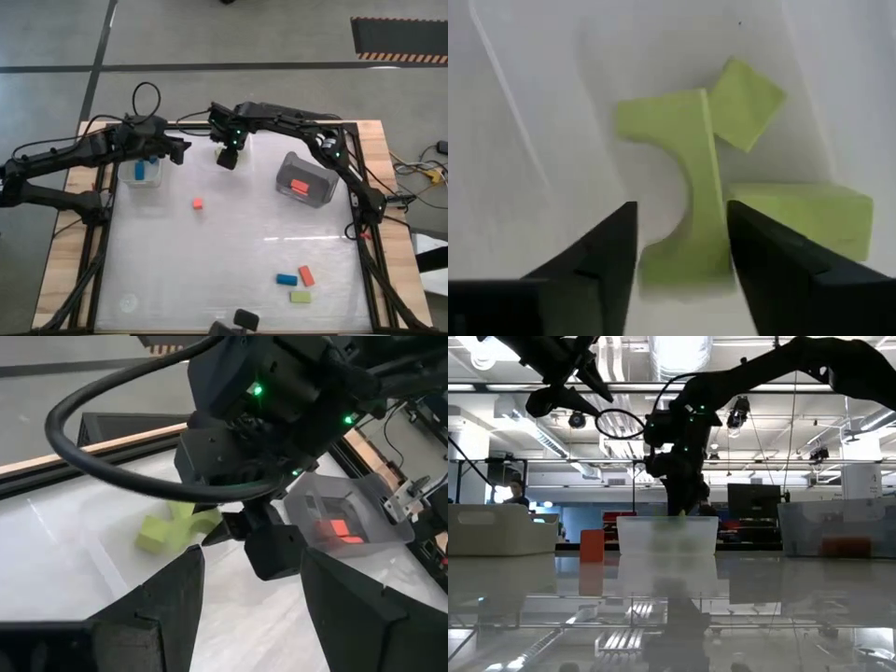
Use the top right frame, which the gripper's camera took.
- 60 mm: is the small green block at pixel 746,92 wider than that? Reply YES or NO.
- NO
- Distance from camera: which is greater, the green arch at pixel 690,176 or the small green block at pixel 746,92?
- I think the small green block.
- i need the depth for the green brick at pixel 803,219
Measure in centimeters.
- The camera is 13.6 cm from the green brick at pixel 803,219.
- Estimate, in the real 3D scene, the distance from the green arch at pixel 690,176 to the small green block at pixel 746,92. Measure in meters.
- Looks like 0.061 m.
